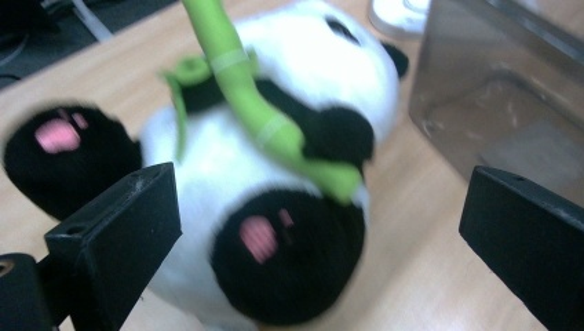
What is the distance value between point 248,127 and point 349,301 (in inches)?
5.13

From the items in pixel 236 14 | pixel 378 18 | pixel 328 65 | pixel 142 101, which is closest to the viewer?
pixel 328 65

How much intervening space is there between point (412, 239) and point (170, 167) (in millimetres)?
178

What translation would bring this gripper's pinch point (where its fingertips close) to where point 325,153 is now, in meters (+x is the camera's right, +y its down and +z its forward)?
(0.004, -0.011, 0.009)

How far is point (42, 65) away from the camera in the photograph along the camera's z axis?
1.317 metres

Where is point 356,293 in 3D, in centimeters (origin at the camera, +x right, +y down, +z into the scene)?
(4.2, 8.2, 19.1)

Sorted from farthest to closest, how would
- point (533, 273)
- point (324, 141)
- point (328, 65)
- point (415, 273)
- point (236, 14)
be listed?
point (236, 14) > point (415, 273) > point (328, 65) > point (324, 141) > point (533, 273)

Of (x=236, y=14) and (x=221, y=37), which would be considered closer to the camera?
(x=221, y=37)

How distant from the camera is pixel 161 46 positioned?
333 mm

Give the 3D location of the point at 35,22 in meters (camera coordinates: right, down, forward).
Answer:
(-1.203, -0.670, 1.397)

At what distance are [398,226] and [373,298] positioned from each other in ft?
0.171

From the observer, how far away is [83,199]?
0.122m

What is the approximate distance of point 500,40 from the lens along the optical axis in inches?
5.90

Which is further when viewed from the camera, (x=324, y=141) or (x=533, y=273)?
(x=324, y=141)

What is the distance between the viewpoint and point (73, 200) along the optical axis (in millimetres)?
123

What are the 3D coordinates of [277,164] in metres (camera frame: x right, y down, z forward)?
(-0.006, 0.000, 0.129)

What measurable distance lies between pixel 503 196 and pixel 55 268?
9.7 centimetres

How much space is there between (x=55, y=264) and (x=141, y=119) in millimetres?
253

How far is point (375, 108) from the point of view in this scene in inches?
7.00

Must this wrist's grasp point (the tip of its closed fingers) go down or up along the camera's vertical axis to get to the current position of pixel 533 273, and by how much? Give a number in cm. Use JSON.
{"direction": "down", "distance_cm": 1.7}

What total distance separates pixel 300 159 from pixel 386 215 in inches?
4.64

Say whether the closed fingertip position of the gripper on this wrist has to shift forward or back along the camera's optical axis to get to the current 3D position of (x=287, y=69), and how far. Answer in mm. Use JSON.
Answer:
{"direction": "forward", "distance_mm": 49}

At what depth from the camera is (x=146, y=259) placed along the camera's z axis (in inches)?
2.74

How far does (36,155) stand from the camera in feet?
0.399

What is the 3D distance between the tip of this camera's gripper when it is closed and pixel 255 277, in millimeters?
41

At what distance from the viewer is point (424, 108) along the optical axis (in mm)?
227

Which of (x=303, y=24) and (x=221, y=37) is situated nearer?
(x=221, y=37)
